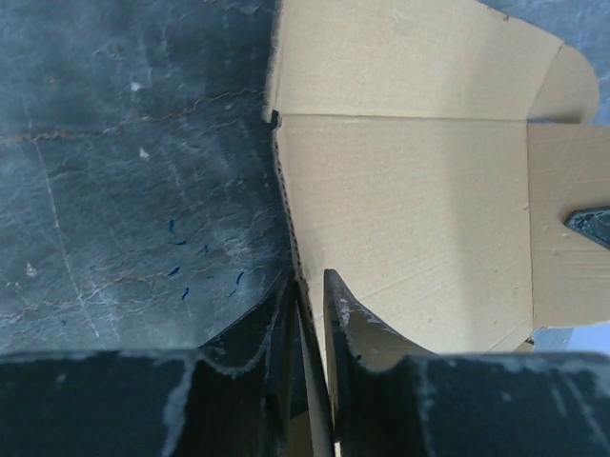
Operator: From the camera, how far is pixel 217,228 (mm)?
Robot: 171 mm
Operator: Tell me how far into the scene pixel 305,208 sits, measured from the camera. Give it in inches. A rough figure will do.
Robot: 7 in
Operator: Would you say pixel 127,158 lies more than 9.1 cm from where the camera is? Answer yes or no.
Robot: yes
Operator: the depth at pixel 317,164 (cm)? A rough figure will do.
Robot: 17 cm
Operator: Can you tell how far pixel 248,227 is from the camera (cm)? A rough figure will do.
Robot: 18 cm
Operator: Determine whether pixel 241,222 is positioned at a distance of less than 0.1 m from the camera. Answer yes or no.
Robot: no
